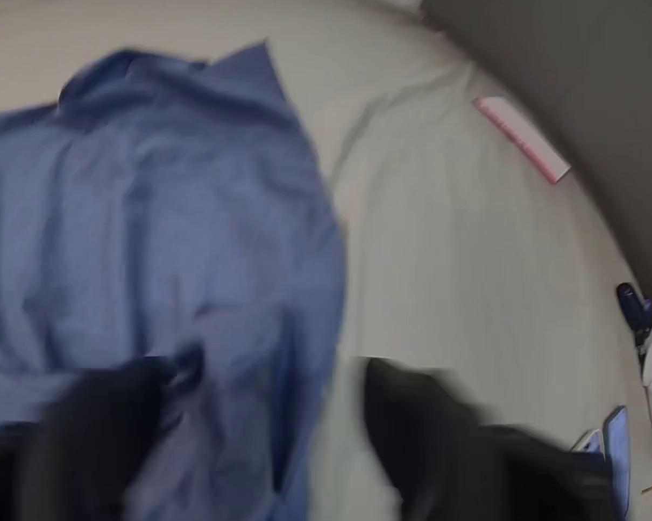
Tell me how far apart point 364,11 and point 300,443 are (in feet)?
2.995

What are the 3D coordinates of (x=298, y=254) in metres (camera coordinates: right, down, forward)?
(-0.017, -0.004, 0.192)

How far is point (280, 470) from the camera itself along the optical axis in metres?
0.133

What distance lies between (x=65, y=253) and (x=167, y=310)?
8.0 centimetres

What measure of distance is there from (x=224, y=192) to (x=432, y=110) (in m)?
0.330

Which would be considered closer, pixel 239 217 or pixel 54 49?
pixel 239 217

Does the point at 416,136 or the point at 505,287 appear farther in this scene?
the point at 416,136

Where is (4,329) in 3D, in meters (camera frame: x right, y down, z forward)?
(-0.181, 0.048, 0.104)

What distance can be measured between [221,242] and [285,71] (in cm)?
25.8

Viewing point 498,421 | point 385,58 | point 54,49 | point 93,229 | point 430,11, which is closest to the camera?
point 93,229

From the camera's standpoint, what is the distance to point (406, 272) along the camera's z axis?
0.221m

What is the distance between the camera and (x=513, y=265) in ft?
0.891

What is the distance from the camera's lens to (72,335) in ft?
0.406

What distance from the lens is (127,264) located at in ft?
0.507

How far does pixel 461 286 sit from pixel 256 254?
0.162m

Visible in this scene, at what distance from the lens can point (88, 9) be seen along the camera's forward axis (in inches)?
12.63

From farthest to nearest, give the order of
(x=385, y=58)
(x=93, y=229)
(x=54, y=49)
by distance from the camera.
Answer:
1. (x=385, y=58)
2. (x=54, y=49)
3. (x=93, y=229)

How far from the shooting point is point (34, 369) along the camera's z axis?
104mm

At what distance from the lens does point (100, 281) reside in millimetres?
143

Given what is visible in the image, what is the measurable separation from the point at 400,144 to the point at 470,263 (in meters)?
0.143

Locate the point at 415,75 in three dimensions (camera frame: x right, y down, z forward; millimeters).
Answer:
(163, -300, 439)

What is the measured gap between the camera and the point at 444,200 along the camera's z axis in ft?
0.918
